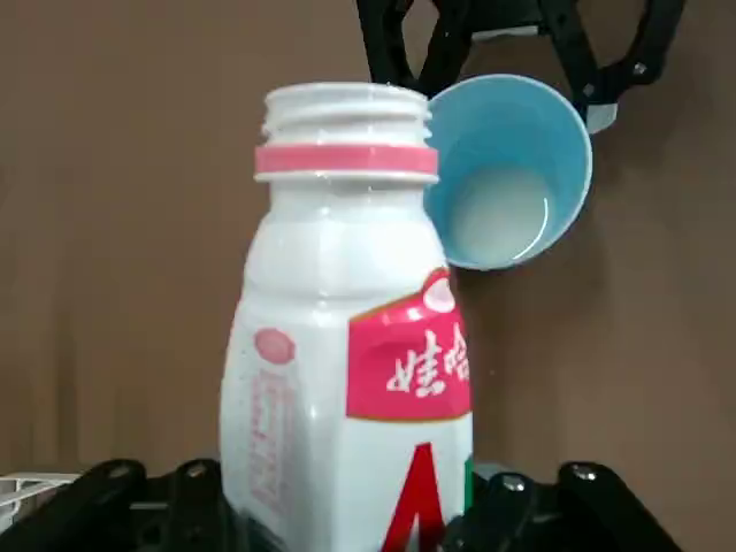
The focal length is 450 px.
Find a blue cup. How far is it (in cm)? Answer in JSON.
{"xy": [510, 138], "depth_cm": 21.0}
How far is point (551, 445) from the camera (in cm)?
22.9
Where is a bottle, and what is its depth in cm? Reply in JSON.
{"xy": [346, 419], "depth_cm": 8.4}
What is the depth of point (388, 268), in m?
0.086
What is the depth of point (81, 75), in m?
0.378
